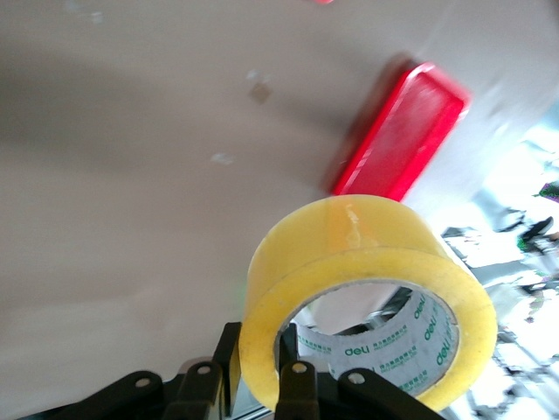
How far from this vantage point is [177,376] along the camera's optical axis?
124 mm

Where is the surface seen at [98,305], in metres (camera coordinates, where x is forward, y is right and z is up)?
(0.576, -0.315, -0.157)

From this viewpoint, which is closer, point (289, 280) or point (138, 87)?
point (289, 280)

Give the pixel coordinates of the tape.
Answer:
[367, 293]

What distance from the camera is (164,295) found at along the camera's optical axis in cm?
65.5

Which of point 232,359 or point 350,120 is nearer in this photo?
point 232,359

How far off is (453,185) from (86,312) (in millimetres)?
1084

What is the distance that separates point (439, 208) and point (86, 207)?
1.083 meters

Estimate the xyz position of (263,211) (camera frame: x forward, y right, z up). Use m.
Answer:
(0.662, -0.037, 0.005)

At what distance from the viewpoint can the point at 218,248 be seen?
65.7 centimetres

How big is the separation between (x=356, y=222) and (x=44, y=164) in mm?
404

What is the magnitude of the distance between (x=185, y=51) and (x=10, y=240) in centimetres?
32.2

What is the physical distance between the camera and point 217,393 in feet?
0.354

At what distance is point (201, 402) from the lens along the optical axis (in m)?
0.093

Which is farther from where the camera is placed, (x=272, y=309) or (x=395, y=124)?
(x=395, y=124)

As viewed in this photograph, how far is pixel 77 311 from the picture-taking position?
0.557 metres

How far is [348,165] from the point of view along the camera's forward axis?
719 mm

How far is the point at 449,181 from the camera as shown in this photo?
1076 mm
